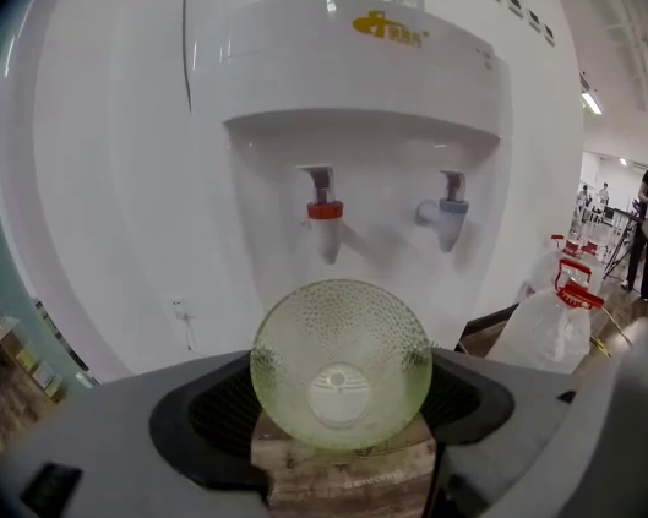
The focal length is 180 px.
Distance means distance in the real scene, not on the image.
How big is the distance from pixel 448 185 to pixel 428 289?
0.149 meters

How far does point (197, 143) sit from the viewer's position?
113mm

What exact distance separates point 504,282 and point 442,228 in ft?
2.764

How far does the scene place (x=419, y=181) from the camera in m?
0.165

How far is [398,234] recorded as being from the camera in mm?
191

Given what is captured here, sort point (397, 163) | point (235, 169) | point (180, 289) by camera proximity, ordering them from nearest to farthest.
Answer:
point (235, 169)
point (397, 163)
point (180, 289)

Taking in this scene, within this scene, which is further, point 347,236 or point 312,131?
point 347,236

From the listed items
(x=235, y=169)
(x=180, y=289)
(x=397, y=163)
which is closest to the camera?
(x=235, y=169)

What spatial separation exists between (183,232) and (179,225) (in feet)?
0.058

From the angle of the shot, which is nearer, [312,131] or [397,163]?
[312,131]

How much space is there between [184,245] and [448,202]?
542 millimetres

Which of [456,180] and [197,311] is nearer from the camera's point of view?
[456,180]

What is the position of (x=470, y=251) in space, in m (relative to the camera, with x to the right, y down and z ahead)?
(0.181, -0.009, 0.188)

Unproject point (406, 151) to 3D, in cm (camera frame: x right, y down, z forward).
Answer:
(7.7, -10.3, 15.0)

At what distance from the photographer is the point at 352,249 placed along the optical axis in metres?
0.196

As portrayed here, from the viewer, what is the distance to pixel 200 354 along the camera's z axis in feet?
1.954

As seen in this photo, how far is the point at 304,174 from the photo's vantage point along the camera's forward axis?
157 millimetres

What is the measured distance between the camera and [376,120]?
12.3cm

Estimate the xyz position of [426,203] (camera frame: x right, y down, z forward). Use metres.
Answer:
(0.109, -0.059, 0.175)

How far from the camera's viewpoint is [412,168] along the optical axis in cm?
15.8

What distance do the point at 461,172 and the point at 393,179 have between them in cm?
7.9

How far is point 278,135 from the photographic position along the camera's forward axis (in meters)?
0.131

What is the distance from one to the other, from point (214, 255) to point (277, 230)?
0.348m
